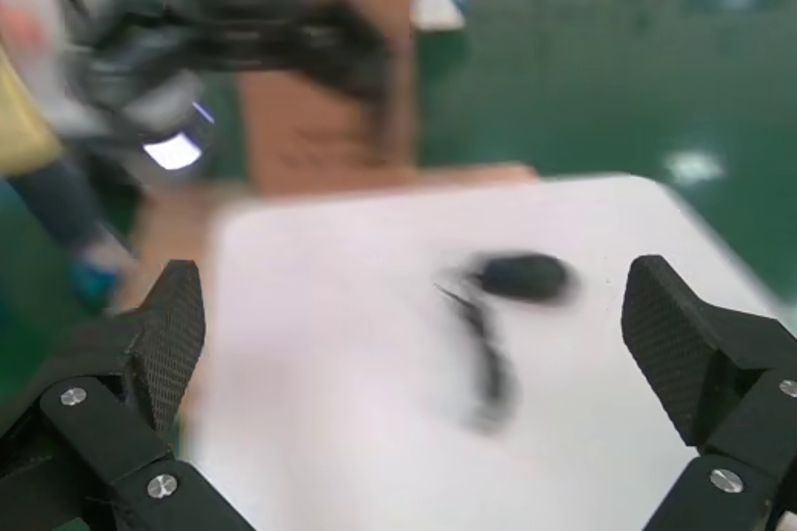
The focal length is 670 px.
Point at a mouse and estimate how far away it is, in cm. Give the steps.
Position in the image: (523, 276)
Edge pixels: (471, 277), (573, 277)
Span in the image = 573 - 471 = 102 px
Physical span ≈ 9.0 cm
Distance = focal length * physical span / span in the image = 670 * 9.0 / 102 = 59.1 cm
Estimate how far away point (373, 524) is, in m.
0.44
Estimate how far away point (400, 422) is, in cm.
50.1
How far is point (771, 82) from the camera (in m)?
2.26
